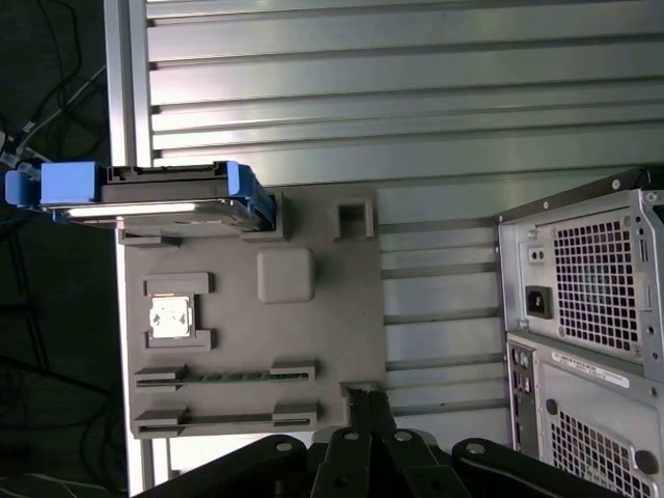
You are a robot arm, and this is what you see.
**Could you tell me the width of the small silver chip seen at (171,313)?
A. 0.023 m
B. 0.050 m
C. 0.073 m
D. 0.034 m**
D.

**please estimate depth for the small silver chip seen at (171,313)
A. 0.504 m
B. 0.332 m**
B.

